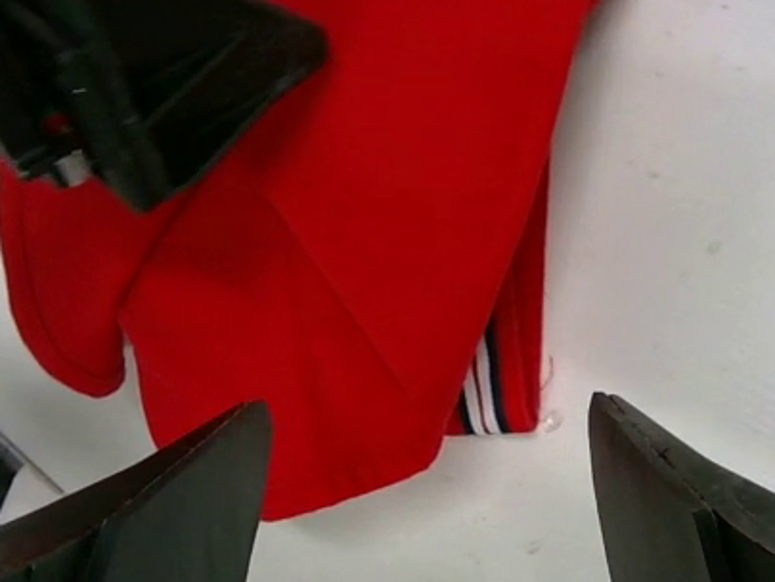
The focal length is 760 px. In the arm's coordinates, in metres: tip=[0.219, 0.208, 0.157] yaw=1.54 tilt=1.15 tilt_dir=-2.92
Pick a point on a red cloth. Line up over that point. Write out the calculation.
Red cloth: at (330, 280)
Where the gripper would land: (627, 438)
Error right in the image ≈ -0.076 m
Error up in the image ≈ 0.052 m
Image right, in the arm's axes = (cos(yaw), sin(yaw)) = (cos(1.54), sin(1.54)) = (0.031, 1.000)
Image up, in the arm's axes = (-sin(yaw), cos(yaw)) = (-1.000, 0.031)
Move = error right × image right + error up × image up = -0.076 × (0.031, 1.000) + 0.052 × (-1.000, 0.031) = (-0.054, -0.074) m
New position = tip + move = (0.219, 0.208) + (-0.054, -0.074) = (0.165, 0.134) m
Length of the move = √((-0.054)² + (-0.074)²) = 0.092 m
Lined up before moving (within 0.02 m)? 0.092 ≥ 0.02, so no
